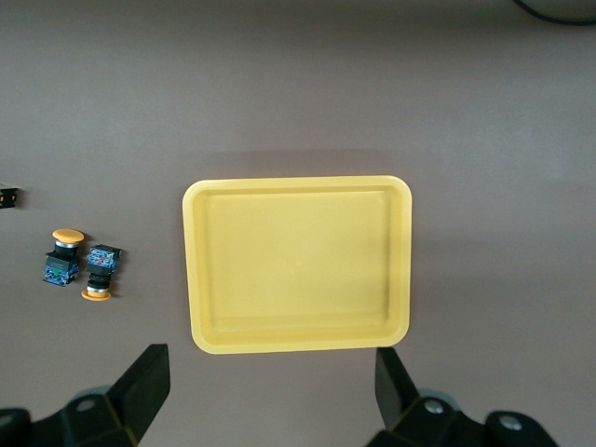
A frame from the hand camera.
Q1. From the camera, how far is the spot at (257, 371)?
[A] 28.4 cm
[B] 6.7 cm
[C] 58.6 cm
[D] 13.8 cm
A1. [C]

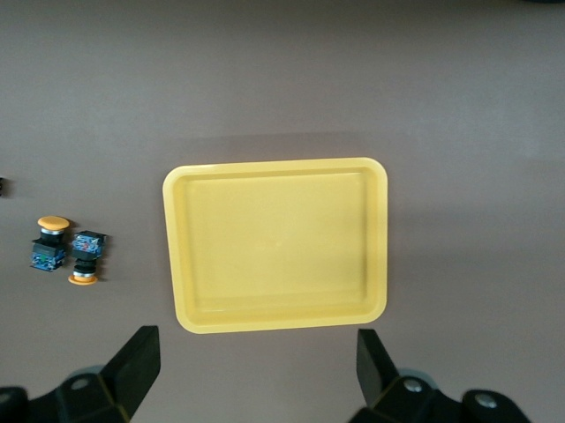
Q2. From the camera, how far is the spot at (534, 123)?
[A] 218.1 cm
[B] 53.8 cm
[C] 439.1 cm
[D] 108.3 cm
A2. [B]

